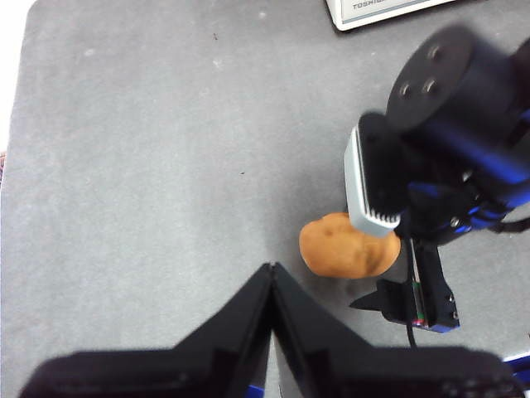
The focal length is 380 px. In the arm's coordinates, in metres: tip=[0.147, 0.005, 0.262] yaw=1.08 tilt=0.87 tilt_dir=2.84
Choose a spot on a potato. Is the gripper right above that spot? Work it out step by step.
Potato: pixel (344, 244)
Where the gripper would land: (336, 363)
Gap right in the image ≈ 0.020 m
Gap up in the image ≈ 0.096 m
Image right, in the arm's axes = (cos(yaw), sin(yaw)) = (cos(1.08), sin(1.08)) = (0.471, 0.882)
Image up, in the arm's axes = (-sin(yaw), cos(yaw)) = (-0.882, 0.471)
Move = gap right · image right + gap up · image up = 0.020 · (0.471, 0.882) + 0.096 · (-0.882, 0.471) = (-0.075, 0.063) m
Target = tip + move = (0.147, 0.005) + (-0.075, 0.063) = (0.072, 0.068) m
Length of the move = √((-0.075)² + 0.063²) = 0.098 m
Lined up (within 0.02 m)? 0.098 ≥ 0.02, so no
